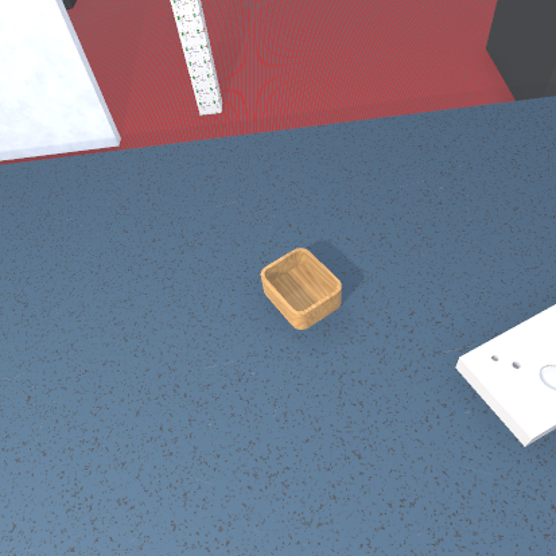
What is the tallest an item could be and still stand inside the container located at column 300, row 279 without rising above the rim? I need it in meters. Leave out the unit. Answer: 0.024
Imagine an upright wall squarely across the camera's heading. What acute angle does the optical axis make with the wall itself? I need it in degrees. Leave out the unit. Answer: 38
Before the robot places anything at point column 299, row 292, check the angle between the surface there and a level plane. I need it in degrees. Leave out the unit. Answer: 0
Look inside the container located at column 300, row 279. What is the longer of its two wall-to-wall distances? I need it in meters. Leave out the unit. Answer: 0.064
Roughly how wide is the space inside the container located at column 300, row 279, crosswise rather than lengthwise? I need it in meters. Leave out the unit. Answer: 0.052
